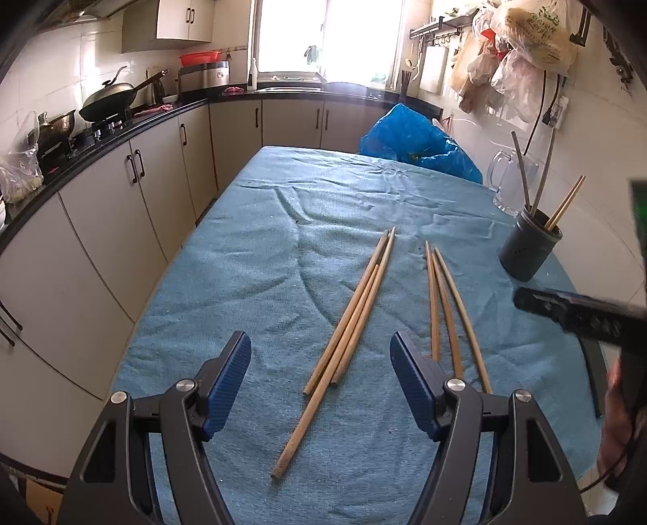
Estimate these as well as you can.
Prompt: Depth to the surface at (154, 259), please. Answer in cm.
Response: 100.8

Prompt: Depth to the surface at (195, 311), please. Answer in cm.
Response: 21.5

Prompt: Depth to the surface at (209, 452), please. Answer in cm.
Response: 13.1

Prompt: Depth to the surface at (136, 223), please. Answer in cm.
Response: 83.4

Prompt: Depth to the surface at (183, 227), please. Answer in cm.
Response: 127.1

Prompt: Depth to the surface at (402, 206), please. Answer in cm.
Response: 40.2

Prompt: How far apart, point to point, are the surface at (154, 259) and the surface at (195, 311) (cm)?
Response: 105.4

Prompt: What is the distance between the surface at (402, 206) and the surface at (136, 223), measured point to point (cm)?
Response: 102.6

